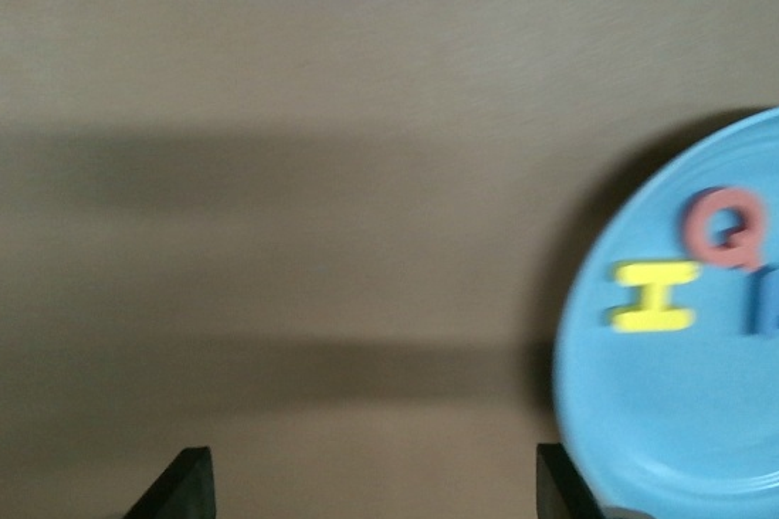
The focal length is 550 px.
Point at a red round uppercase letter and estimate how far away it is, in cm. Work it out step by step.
Location: (738, 253)
Edges: (683, 222), (763, 232)
Size in the image = √((763 − 683)² + (232 − 222)²) = 81 px
Real size ≈ 3.3 cm
Depth = focal length × real size ÷ size in the image = 550 × 3.3 ÷ 81 = 22.4 cm
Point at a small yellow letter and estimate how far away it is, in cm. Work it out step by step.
Location: (653, 314)
Edges: (655, 261), (655, 331)
Size in the image = 331 − 261 = 70 px
Real size ≈ 2.9 cm
Depth = focal length × real size ÷ size in the image = 550 × 2.9 ÷ 70 = 22.8 cm
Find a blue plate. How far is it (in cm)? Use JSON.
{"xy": [710, 362], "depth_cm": 23.5}
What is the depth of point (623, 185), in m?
0.217
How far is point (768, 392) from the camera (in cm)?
24.0
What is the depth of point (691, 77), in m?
0.209
